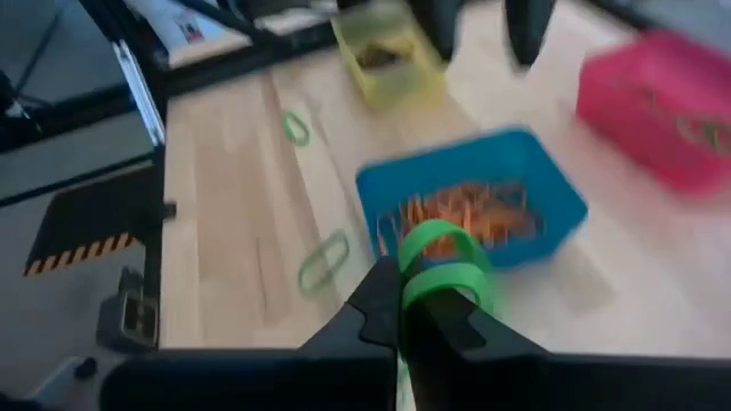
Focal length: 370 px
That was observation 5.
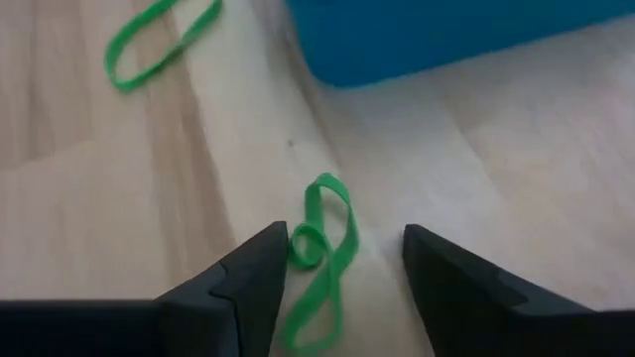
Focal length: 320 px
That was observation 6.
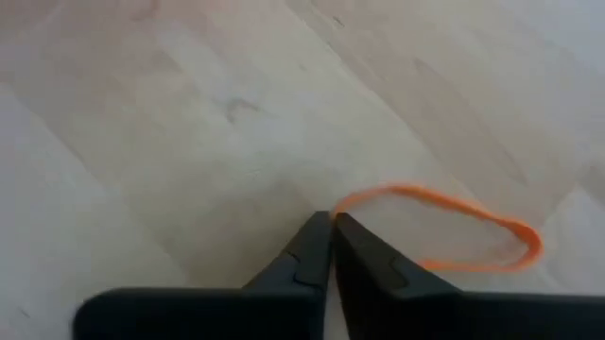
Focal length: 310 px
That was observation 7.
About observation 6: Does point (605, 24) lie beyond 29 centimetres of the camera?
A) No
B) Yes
A)

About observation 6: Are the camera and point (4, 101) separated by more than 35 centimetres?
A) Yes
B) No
B)

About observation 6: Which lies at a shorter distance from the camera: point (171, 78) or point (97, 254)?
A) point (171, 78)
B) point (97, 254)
B)

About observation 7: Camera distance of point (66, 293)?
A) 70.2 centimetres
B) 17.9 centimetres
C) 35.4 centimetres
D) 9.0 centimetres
D)

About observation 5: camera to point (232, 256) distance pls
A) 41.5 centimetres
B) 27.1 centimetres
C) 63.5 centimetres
A)

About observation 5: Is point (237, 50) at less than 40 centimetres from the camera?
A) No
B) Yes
A)

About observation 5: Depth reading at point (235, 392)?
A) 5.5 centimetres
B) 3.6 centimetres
B)

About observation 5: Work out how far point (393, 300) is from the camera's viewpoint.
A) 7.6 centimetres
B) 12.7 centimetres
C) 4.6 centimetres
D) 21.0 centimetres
A)

